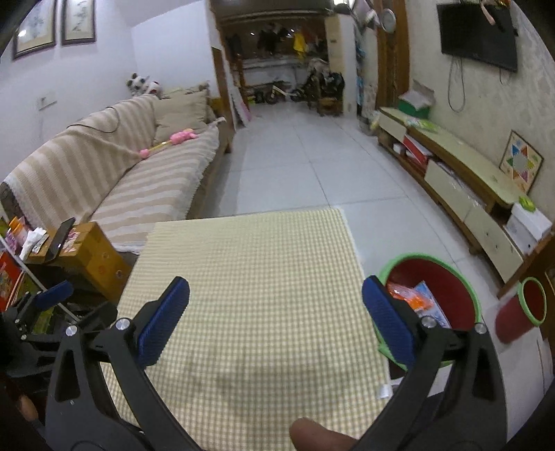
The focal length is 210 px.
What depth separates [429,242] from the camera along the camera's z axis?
0.96m

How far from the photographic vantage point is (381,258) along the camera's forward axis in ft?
3.09

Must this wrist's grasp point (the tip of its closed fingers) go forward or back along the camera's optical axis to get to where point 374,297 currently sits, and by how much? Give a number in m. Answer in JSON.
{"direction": "back", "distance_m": 0.036}

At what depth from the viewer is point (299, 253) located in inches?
18.00

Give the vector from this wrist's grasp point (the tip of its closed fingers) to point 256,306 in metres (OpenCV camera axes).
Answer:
(-0.037, 0.124, 0.239)

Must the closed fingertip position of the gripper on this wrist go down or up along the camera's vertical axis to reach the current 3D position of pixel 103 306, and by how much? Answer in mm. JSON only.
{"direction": "down", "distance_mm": 30}

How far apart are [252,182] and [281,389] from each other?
4.750 ft

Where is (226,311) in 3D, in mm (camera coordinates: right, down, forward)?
(-92, 172, 363)

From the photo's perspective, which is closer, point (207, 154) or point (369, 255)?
point (369, 255)

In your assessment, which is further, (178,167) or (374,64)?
(374,64)

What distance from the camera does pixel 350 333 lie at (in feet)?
1.01

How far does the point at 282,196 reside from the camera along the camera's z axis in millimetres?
1407

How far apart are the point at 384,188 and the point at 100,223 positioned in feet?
5.66

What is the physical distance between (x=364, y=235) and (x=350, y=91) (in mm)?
2601

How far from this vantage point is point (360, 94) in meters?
2.65

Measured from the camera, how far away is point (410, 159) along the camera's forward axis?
56.16 inches

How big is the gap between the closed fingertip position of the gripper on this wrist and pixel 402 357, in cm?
8.7

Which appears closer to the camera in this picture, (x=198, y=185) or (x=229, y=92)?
(x=198, y=185)

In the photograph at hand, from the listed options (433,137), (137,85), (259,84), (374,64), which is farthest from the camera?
(259,84)

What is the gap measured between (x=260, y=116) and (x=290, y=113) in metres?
0.49

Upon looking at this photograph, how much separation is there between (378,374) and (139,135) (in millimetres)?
1771

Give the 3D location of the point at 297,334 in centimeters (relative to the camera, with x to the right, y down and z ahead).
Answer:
(3.6, 19.5, 31.9)

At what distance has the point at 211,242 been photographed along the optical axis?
506 millimetres

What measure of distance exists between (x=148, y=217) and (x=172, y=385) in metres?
0.63

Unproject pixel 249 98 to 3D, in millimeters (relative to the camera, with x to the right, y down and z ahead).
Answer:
(-574, -2548, 4026)

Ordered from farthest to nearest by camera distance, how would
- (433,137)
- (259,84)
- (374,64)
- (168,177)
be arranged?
1. (259,84)
2. (374,64)
3. (433,137)
4. (168,177)

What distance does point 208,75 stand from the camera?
1.66 meters
